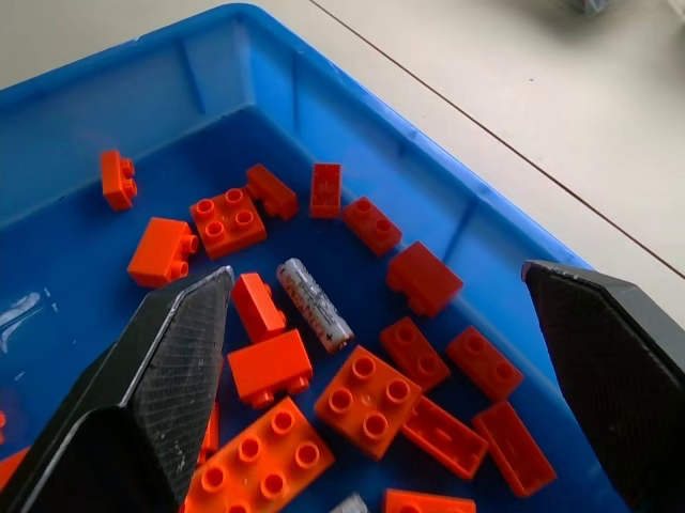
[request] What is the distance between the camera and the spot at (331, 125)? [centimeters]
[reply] ~21.3 cm
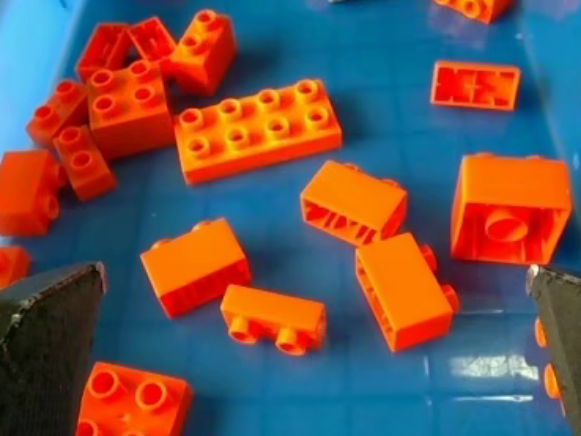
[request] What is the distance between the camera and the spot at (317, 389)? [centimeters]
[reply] ~18.1 cm
